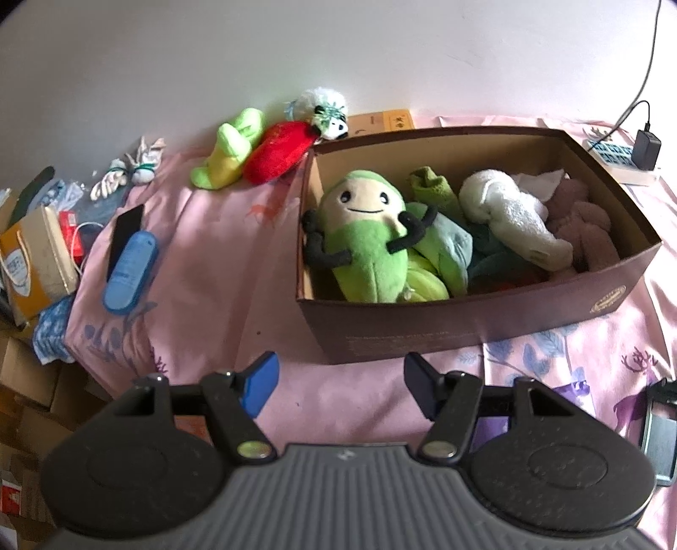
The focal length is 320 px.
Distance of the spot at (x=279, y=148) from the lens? Roughly 18.3 inches
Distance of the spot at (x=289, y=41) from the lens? Roughly 17.3 inches
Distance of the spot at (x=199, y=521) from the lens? Roughly 1.5 inches
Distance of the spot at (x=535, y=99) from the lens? Roughly 19.2 inches
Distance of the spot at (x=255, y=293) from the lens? Roughly 13.8 inches
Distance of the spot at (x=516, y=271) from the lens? Roughly 10.7 inches
